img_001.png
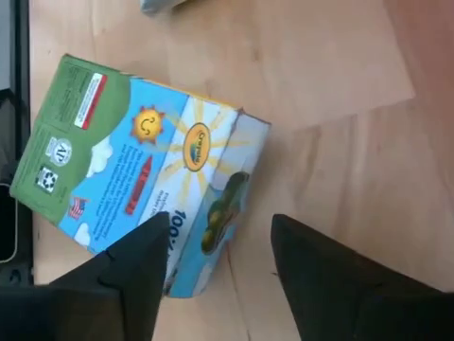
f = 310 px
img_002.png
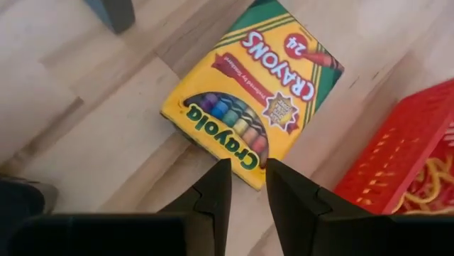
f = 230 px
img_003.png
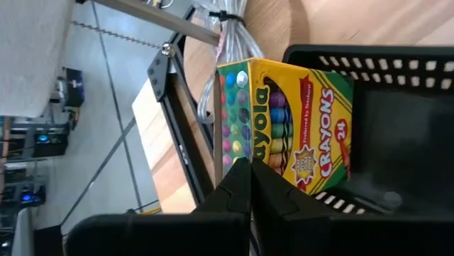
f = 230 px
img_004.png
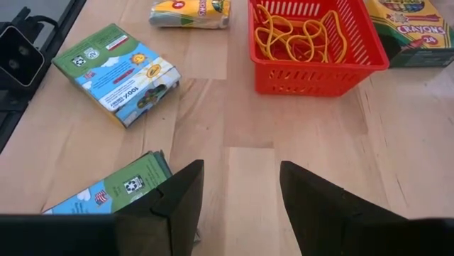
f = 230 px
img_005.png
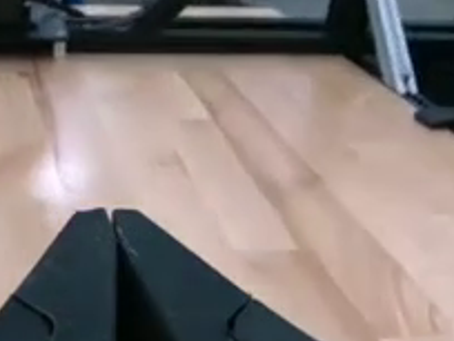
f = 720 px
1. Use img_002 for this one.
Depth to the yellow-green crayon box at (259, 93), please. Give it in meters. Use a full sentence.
Measured from the camera, the yellow-green crayon box at (259, 93) is 0.13 m away.
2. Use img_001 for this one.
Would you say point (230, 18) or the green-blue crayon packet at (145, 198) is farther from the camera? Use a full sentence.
Given point (230, 18) and the green-blue crayon packet at (145, 198), the farther one from the lens is point (230, 18).
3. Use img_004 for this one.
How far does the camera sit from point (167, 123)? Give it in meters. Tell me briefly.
In camera coordinates, point (167, 123) has a depth of 0.22 m.
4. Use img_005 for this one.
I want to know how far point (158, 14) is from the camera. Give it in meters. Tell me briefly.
Point (158, 14) is at a depth of 0.74 m.
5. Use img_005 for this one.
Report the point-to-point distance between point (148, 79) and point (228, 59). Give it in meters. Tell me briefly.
Point (148, 79) and point (228, 59) are 0.12 m apart.
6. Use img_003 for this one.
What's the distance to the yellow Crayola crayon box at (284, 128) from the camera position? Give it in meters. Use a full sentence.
From the lens, the yellow Crayola crayon box at (284, 128) is about 0.12 m away.
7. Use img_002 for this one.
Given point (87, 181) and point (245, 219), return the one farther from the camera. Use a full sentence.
Between point (87, 181) and point (245, 219), the greater distance from the camera belongs to point (245, 219).
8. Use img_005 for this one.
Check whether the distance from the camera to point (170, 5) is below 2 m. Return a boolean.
true
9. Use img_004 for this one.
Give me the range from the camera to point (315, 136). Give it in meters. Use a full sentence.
Relative to the camera, point (315, 136) sits at a depth of 0.22 m.
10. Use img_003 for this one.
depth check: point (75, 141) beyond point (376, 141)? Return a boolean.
true
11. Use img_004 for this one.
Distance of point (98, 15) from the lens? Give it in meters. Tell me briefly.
The picture puts point (98, 15) at a depth of 0.30 m.
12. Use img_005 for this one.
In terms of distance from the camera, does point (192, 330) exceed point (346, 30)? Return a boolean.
false
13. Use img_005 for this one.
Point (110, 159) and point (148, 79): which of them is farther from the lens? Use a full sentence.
Of point (110, 159) and point (148, 79), the one with the larger depth is point (148, 79).
